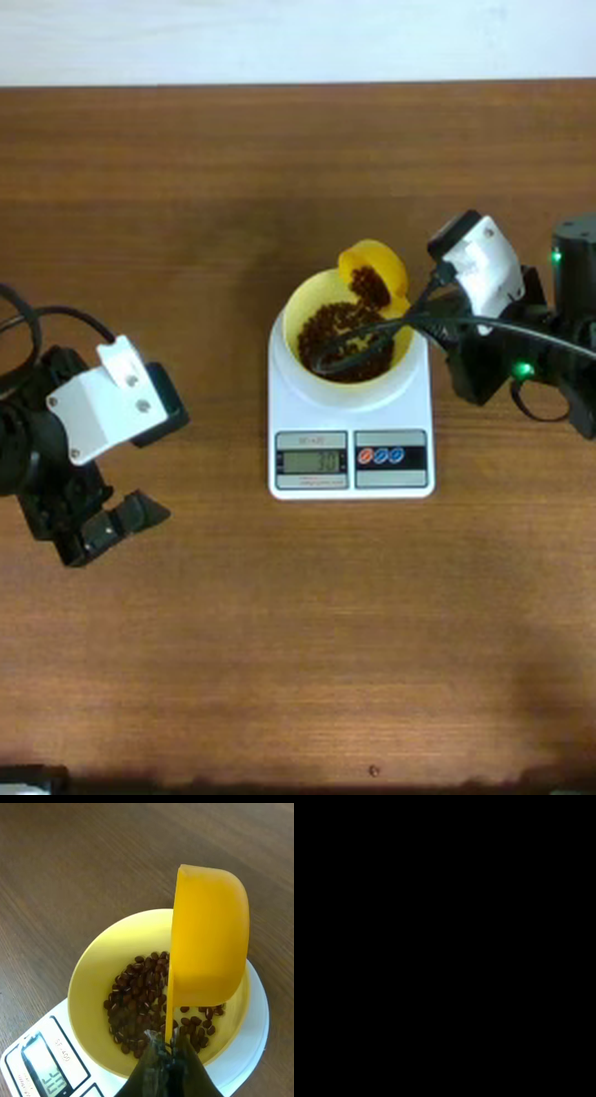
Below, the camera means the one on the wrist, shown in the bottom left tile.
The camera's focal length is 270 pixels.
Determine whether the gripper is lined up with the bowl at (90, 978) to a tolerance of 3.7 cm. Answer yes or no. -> no
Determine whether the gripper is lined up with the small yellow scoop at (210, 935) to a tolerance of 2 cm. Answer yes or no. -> no
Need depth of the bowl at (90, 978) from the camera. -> Looks like 19.5 cm.
